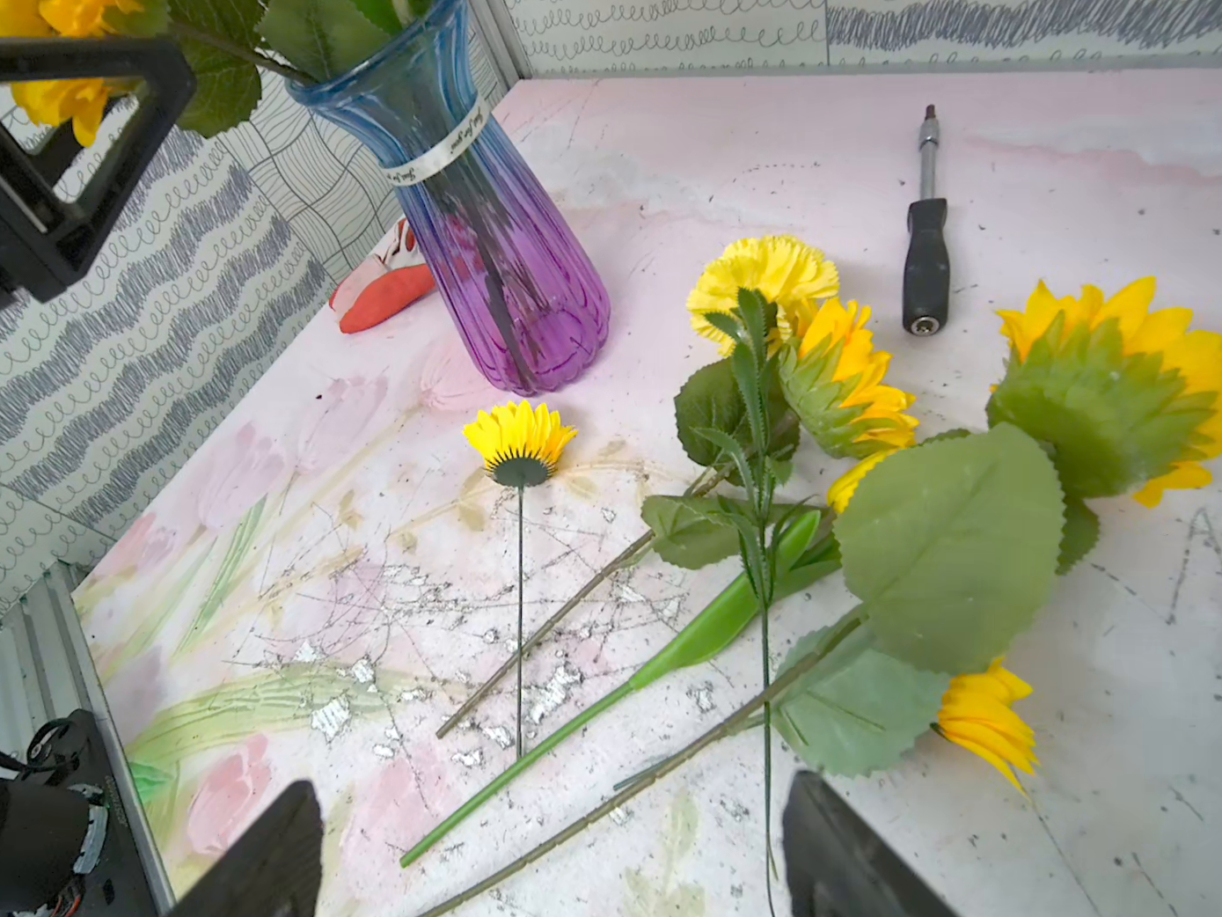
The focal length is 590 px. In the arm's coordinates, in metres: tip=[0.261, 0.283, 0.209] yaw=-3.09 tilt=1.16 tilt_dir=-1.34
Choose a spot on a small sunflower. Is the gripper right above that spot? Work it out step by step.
Small sunflower: pixel (522, 437)
Going straight down, the gripper lands at: (731, 903)
Offset right in the picture: about -0.078 m
Offset up in the picture: about 0.216 m
Picture right, in the arm's axes = (cos(yaw), sin(yaw)) = (cos(-3.09), sin(-3.09)) = (-0.999, -0.052)
Picture up, in the arm's axes = (-sin(yaw), cos(yaw)) = (0.052, -0.999)
Move = offset right * picture right + offset up * picture up = -0.078 * (-0.999, -0.052) + 0.216 * (0.052, -0.999) = (0.089, -0.212) m
Target = tip + move = (0.261, 0.283) + (0.089, -0.212) = (0.350, 0.071) m
Distance to move = sqrt(0.089^2 + (-0.212)^2) = 0.230 m
Lined up (within 0.02 m)? 0.230 >= 0.02, so no
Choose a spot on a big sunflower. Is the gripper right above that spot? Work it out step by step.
Big sunflower: pixel (1133, 386)
Going straight down, the gripper lands at: (731, 903)
Offset right in the picture: about 0.174 m
Offset up in the picture: about 0.133 m
Picture right, in the arm's axes = (cos(yaw), sin(yaw)) = (cos(-3.09), sin(-3.09)) = (-0.999, -0.052)
Picture up, in the arm's axes = (-sin(yaw), cos(yaw)) = (0.052, -0.999)
Move = offset right * picture right + offset up * picture up = 0.174 * (-0.999, -0.052) + 0.133 * (0.052, -0.999) = (-0.167, -0.142) m
Target = tip + move = (0.261, 0.283) + (-0.167, -0.142) = (0.094, 0.141) m
Distance to move = sqrt((-0.167)^2 + (-0.142)^2) = 0.219 m
Lined up (within 0.02 m)? 0.219 >= 0.02, so no
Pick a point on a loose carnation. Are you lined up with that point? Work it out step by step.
Loose carnation: pixel (764, 276)
Going straight down, the gripper lands at: (731, 903)
Offset right in the picture: about 0.073 m
Offset up in the picture: about 0.250 m
Picture right, in the arm's axes = (cos(yaw), sin(yaw)) = (cos(-3.09), sin(-3.09)) = (-0.999, -0.052)
Picture up, in the arm's axes = (-sin(yaw), cos(yaw)) = (0.052, -0.999)
Move = offset right * picture right + offset up * picture up = 0.073 * (-0.999, -0.052) + 0.250 * (0.052, -0.999) = (-0.060, -0.254) m
Target = tip + move = (0.261, 0.283) + (-0.060, -0.254) = (0.201, 0.029) m
Distance to move = sqrt((-0.060)^2 + (-0.254)^2) = 0.261 m
Lined up (within 0.02 m)? 0.261 >= 0.02, so no
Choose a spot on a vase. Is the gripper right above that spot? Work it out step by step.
Vase: pixel (501, 267)
Going straight down, the gripper lands at: (731, 903)
Offset right in the picture: about -0.064 m
Offset up in the picture: about 0.282 m
Picture right, in the arm's axes = (cos(yaw), sin(yaw)) = (cos(-3.09), sin(-3.09)) = (-0.999, -0.052)
Picture up, in the arm's axes = (-sin(yaw), cos(yaw)) = (0.052, -0.999)
Move = offset right * picture right + offset up * picture up = -0.064 * (-0.999, -0.052) + 0.282 * (0.052, -0.999) = (0.079, -0.278) m
Target = tip + move = (0.261, 0.283) + (0.079, -0.278) = (0.340, 0.005) m
Distance to move = sqrt(0.079^2 + (-0.278)^2) = 0.289 m
Lined up (within 0.02 m)? 0.289 >= 0.02, so no
